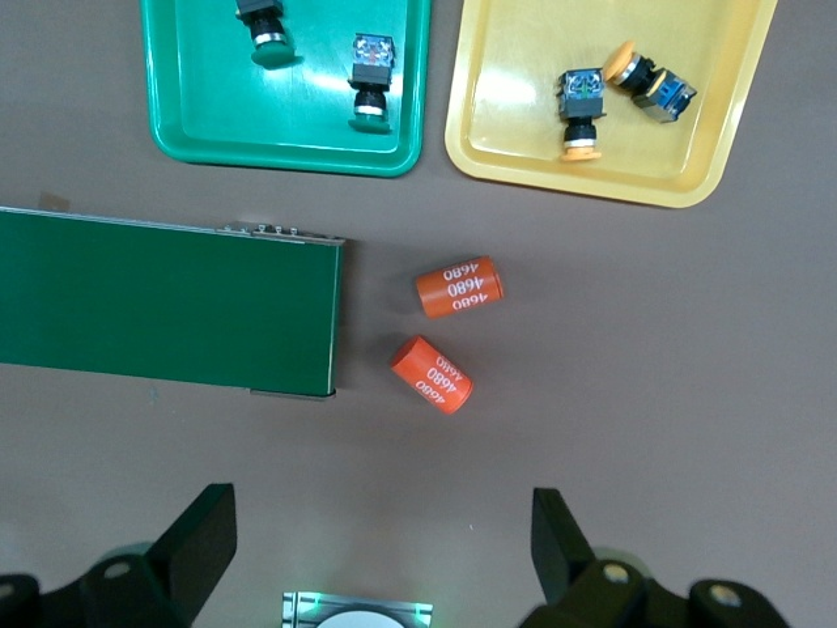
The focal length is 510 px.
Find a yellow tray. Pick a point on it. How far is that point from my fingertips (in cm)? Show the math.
Where the fingertips would meet: at (388, 500), depth ≈ 16.4 cm
Yellow tray: at (504, 136), depth ≈ 49.0 cm
Ahead = object depth - fingertip depth = 49.0 - 16.4 = 32.6 cm
Right of the fingertips ≈ 9.1 cm
Down from the fingertips ≈ -23.4 cm
Straight-line distance = √(ahead² + right² + down²) = √(32.6² + 9.1² + (-23.4)²) = 41.1 cm
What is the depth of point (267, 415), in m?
0.583
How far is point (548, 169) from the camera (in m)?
0.483
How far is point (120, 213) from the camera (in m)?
0.515
